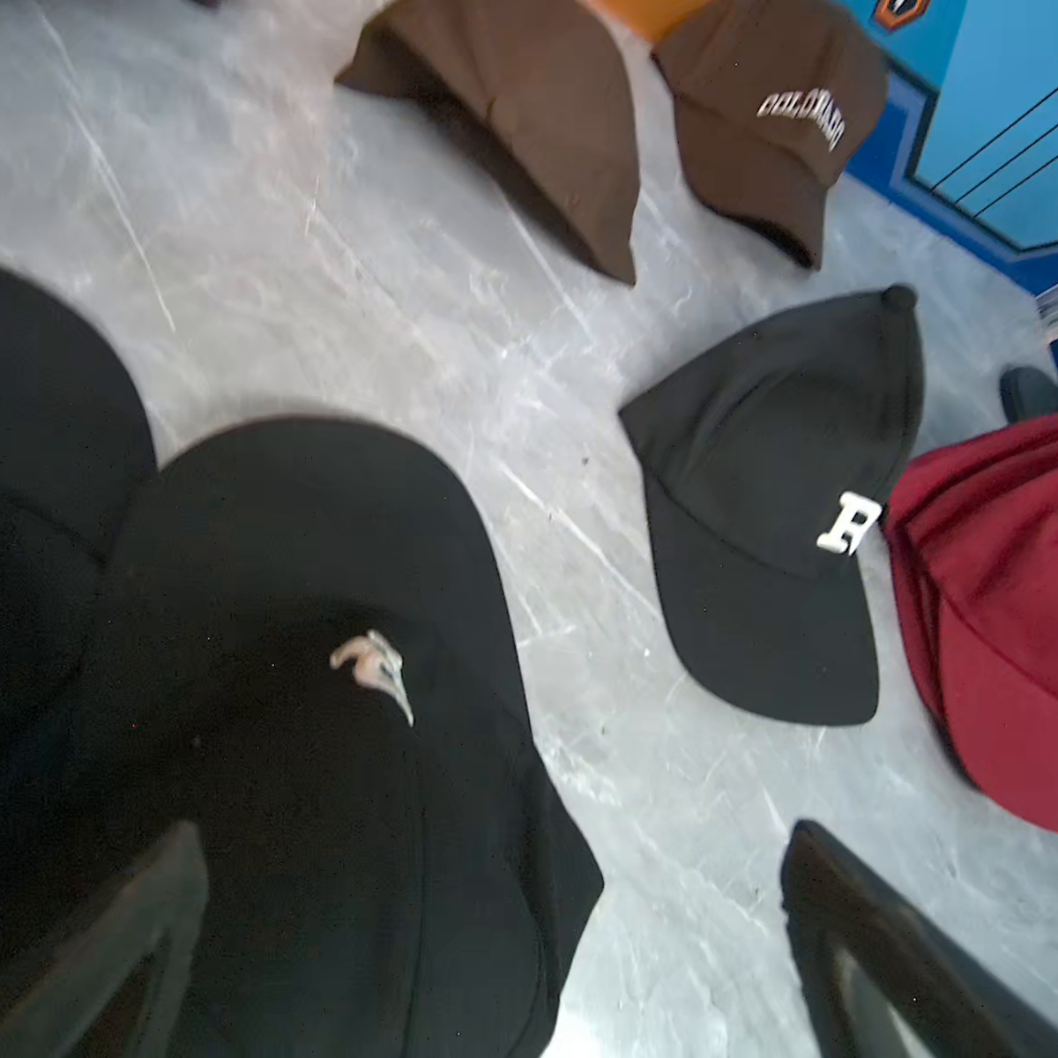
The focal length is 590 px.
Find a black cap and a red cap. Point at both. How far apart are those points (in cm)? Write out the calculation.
Black cap: pixel (774, 435), depth ≈ 33.0 cm
Red cap: pixel (1050, 545), depth ≈ 35.8 cm
Difference across the image ≈ 18.9 cm
Depth difference = 35.8 - 33.0 = 2.8 cm
Total distance = √(difference across the image² + depth difference²) = √(18.9² + 2.8²) = 19.1 cm
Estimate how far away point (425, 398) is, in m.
0.31
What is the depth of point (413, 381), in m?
0.31
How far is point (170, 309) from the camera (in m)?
0.27
